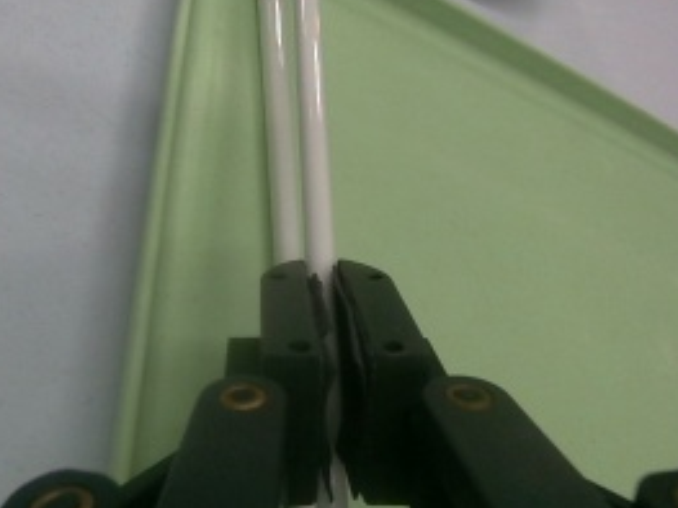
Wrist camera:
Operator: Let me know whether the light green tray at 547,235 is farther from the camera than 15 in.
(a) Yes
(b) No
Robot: (b) No
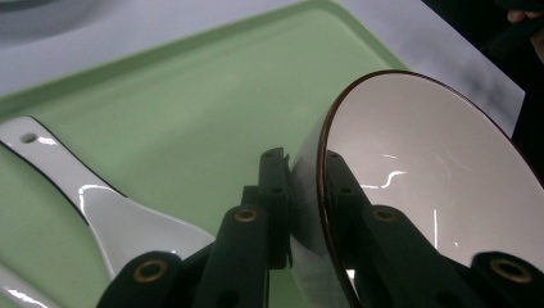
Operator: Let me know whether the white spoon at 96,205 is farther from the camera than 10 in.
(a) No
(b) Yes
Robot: (a) No
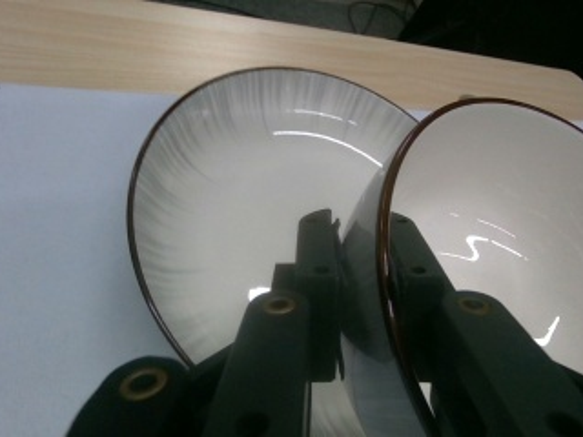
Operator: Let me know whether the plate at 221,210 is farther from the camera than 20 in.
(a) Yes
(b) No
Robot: (b) No
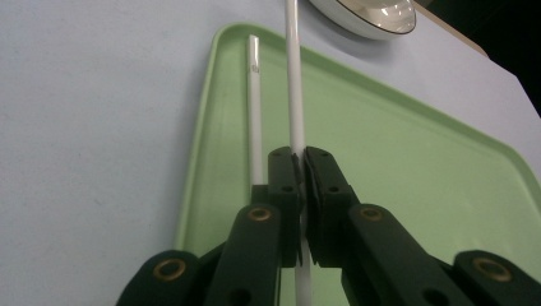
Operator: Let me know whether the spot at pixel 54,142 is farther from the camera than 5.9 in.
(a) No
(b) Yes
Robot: (a) No
